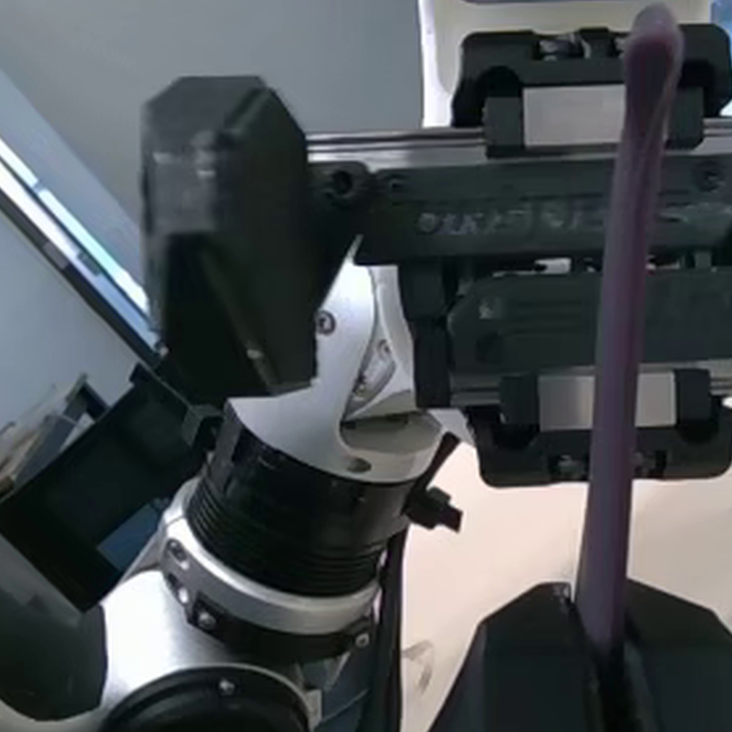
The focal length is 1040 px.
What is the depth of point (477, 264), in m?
0.137
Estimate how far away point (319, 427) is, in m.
0.249
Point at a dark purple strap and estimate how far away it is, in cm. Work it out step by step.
Pixel: (622, 325)
Edge pixels: (591, 637), (658, 6)
Size in pixels = √((658 − 591)² + (637 − 6)²) = 635 px
Physical size ≈ 4.7 cm
Distance from the camera = focal length × physical size ÷ size in pixels = 1040 × 4.7 ÷ 635 = 7.7 cm
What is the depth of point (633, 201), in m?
0.079
